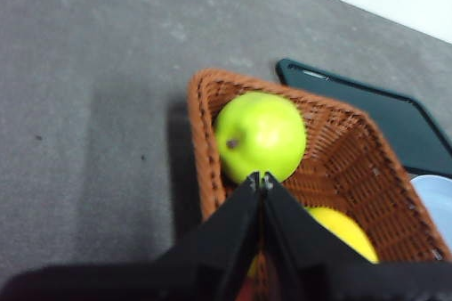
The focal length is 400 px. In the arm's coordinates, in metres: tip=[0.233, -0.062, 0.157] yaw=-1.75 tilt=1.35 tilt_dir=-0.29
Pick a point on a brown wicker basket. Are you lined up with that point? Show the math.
Brown wicker basket: at (350, 172)
Spot straight below the gripper: below the image
Error right in the image ~ 0.150 m
Error up in the image ~ 0.182 m
Image right, in the arm's axes = (cos(yaw), sin(yaw)) = (cos(-1.75), sin(-1.75)) = (-0.178, -0.984)
Image up, in the arm's axes = (-sin(yaw), cos(yaw)) = (0.984, -0.178)
Move = error right * image right + error up * image up = 0.150 * (-0.178, -0.984) + 0.182 * (0.984, -0.178) = (0.152, -0.180) m
Goal = tip + move = (0.233, -0.062) + (0.152, -0.180) = (0.385, -0.242) m
Distance to move = sqrt(0.152**2 + (-0.180)**2) = 0.236 m
Lined up (within 0.02 m)? 0.236 >= 0.02, so no
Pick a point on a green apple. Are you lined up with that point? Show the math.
Green apple: at (259, 127)
Spot straight below the gripper: below the image
Error right in the image ~ 0.030 m
Error up in the image ~ 0.123 m
Image right, in the arm's axes = (cos(yaw), sin(yaw)) = (cos(-1.75), sin(-1.75)) = (-0.178, -0.984)
Image up, in the arm's axes = (-sin(yaw), cos(yaw)) = (0.984, -0.178)
Move = error right * image right + error up * image up = 0.030 * (-0.178, -0.984) + 0.123 * (0.984, -0.178) = (0.116, -0.051) m
Goal = tip + move = (0.233, -0.062) + (0.116, -0.051) = (0.349, -0.113) m
Distance to move = sqrt(0.116**2 + (-0.051)**2) = 0.127 m
Lined up (within 0.02 m)? 0.127 >= 0.02, so no
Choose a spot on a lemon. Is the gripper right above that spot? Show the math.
Lemon: at (332, 219)
Spot straight below the gripper: below the image
Error right in the image ~ 0.094 m
Error up in the image ~ 0.083 m
Image right, in the arm's axes = (cos(yaw), sin(yaw)) = (cos(-1.75), sin(-1.75)) = (-0.178, -0.984)
Image up, in the arm's axes = (-sin(yaw), cos(yaw)) = (0.984, -0.178)
Move = error right * image right + error up * image up = 0.094 * (-0.178, -0.984) + 0.083 * (0.984, -0.178) = (0.065, -0.107) m
Goal = tip + move = (0.233, -0.062) + (0.065, -0.107) = (0.298, -0.169) m
Distance to move = sqrt(0.065**2 + (-0.107)**2) = 0.125 m
Lined up (within 0.02 m)? 0.125 >= 0.02, so no
